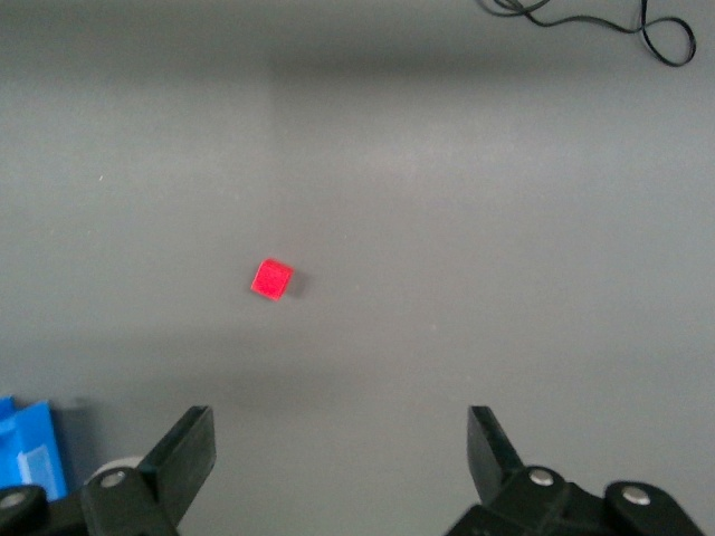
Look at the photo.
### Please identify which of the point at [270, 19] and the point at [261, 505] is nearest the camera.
The point at [270, 19]

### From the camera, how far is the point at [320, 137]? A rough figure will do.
531 millimetres

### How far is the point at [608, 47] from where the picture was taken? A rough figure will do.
527 millimetres

